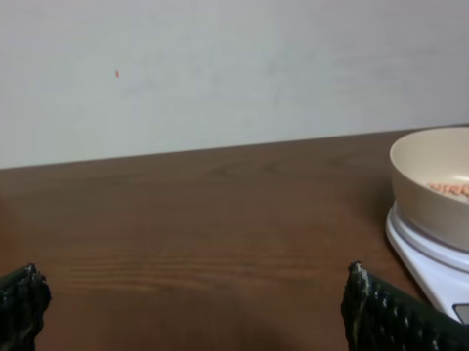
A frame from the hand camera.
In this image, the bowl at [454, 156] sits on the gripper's right.
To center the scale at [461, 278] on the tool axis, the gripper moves 237 millimeters to the right and 134 millimeters down.
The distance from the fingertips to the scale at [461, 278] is 307 millimeters.
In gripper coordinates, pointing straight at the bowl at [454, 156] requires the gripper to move down.
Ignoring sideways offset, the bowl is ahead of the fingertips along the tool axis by 265 millimeters.
